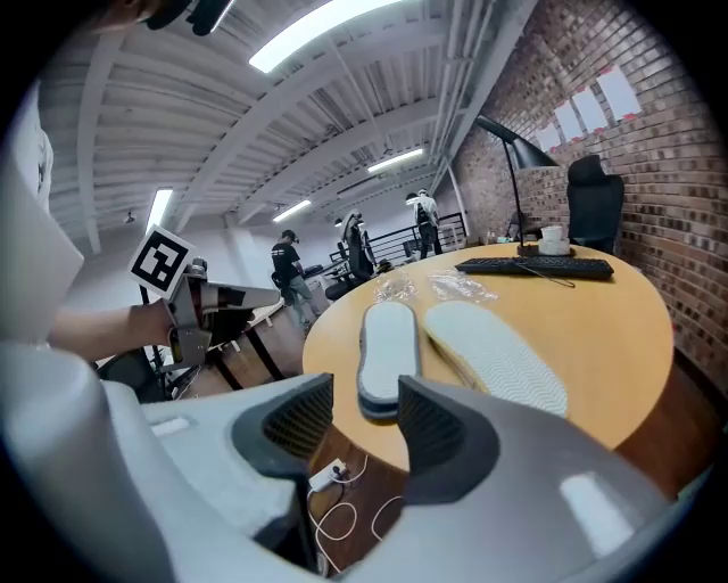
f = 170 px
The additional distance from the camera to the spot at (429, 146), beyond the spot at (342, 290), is 1.55 m.
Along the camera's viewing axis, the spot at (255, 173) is 2.62 m out.
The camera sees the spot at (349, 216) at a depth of 1.81 m.
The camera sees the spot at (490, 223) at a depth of 2.85 m.
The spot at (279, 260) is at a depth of 2.41 m.
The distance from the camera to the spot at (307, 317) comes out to 2.79 m.
